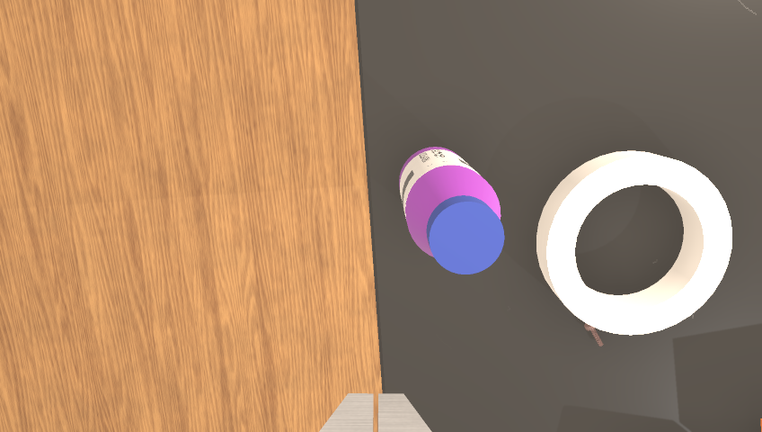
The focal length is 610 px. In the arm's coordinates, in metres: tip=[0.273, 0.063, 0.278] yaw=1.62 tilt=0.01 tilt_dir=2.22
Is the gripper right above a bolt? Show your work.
Bolt: pixel (594, 333)
Where the gripper would land: (375, 191)
Error right in the image ≈ 0.142 m
Error up in the image ≈ -0.090 m
Image right, in the arm's axes = (cos(yaw), sin(yaw)) = (cos(1.62), sin(1.62)) = (-0.049, 0.999)
Image up, in the arm's axes = (-sin(yaw), cos(yaw)) = (-0.999, -0.049)
Move = error right × image right + error up × image up = 0.142 × (-0.049, 0.999) + (-0.090) × (-0.999, -0.049) = (0.083, 0.146) m
New position = tip + move = (0.273, 0.063) + (0.083, 0.146) = (0.356, 0.209) m
Distance to move = √(0.083² + 0.146²) = 0.168 m
Lined up (within 0.02 m)? 0.168 ≥ 0.02, so no
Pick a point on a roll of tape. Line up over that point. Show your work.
Roll of tape: pixel (689, 265)
Where the gripper would land: (375, 191)
Error right in the image ≈ 0.191 m
Error up in the image ≈ -0.041 m
Image right, in the arm's axes = (cos(yaw), sin(yaw)) = (cos(1.62), sin(1.62)) = (-0.049, 0.999)
Image up, in the arm's axes = (-sin(yaw), cos(yaw)) = (-0.999, -0.049)
Move = error right × image right + error up × image up = 0.191 × (-0.049, 0.999) + (-0.041) × (-0.999, -0.049) = (0.032, 0.193) m
New position = tip + move = (0.273, 0.063) + (0.032, 0.193) = (0.305, 0.256) m
Distance to move = √(0.032² + 0.193²) = 0.196 m
Lined up before the move (within 0.02 m)? 0.196 ≥ 0.02, so no
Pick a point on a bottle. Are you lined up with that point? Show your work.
Bottle: pixel (451, 211)
Where the gripper would land: (375, 191)
Error right in the image ≈ 0.030 m
Error up in the image ≈ 0.017 m (as if seen from straight overhead; perspective puts the point's pixel below the landing spot)
Image right, in the arm's axes = (cos(yaw), sin(yaw)) = (cos(1.62), sin(1.62)) = (-0.049, 0.999)
Image up, in the arm's axes = (-sin(yaw), cos(yaw)) = (-0.999, -0.049)
Move = error right × image right + error up × image up = 0.030 × (-0.049, 0.999) + 0.017 × (-0.999, -0.049) = (-0.018, 0.029) m
New position = tip + move = (0.273, 0.063) + (-0.018, 0.029) = (0.255, 0.092) m
Distance to move = √((-0.018)² + 0.029²) = 0.034 m
Lined up (within 0.02 m)? 0.034 ≥ 0.02, so no
